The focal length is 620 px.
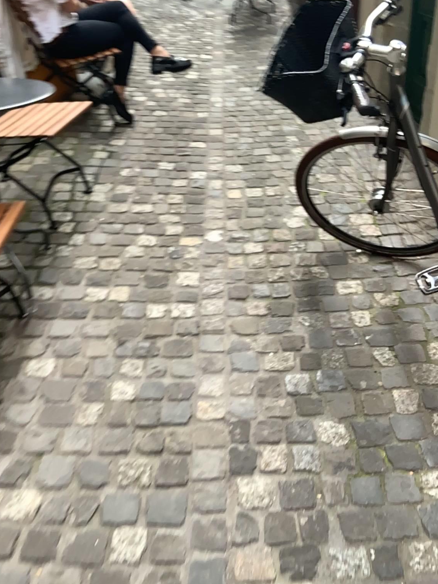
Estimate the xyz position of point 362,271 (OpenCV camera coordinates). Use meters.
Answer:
(0.59, -0.09, 2.54)

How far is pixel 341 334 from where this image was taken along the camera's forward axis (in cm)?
223

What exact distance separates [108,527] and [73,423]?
1.27 feet

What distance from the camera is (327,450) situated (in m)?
1.82

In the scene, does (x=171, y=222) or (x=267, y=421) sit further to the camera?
(x=171, y=222)

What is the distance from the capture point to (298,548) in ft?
5.19

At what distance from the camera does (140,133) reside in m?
3.87

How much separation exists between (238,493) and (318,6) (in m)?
1.60

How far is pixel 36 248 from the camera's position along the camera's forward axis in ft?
8.96

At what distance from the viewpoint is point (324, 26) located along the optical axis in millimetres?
2032

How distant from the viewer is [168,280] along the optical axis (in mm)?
2559

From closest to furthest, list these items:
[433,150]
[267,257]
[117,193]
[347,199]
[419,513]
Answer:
[419,513] < [433,150] < [267,257] < [347,199] < [117,193]

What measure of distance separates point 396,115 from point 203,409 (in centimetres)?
113

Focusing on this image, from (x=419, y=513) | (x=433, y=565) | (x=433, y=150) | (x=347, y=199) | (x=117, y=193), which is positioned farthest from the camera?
(x=117, y=193)

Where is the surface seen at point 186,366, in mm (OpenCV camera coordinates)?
(-112, 255, 2142)

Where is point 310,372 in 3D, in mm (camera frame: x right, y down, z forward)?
(308, 270, 2093)

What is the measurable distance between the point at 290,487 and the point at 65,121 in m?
1.94

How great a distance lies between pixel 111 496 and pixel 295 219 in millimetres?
1644

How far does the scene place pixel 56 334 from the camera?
7.44 ft

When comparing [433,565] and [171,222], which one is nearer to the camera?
[433,565]

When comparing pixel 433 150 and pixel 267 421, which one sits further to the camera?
pixel 433 150

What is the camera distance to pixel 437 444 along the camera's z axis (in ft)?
5.91

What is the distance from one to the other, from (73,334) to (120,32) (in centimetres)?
232
